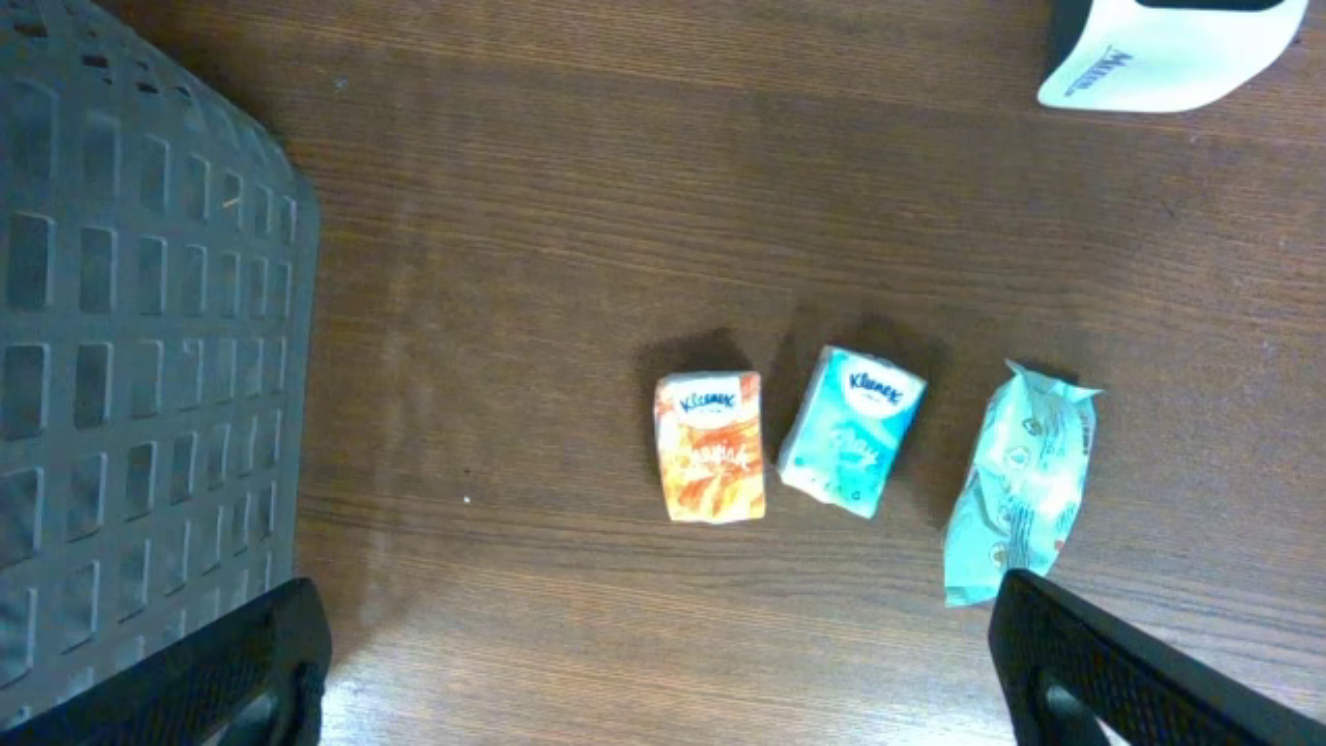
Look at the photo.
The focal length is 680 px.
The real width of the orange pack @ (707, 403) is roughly 5 cm.
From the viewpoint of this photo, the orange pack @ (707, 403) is 34 cm away.
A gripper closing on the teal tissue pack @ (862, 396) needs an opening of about 5 cm.
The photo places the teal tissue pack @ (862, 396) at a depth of 34 cm.
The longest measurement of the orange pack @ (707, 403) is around 8 cm.
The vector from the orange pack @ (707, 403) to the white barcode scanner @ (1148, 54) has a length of 26 cm.
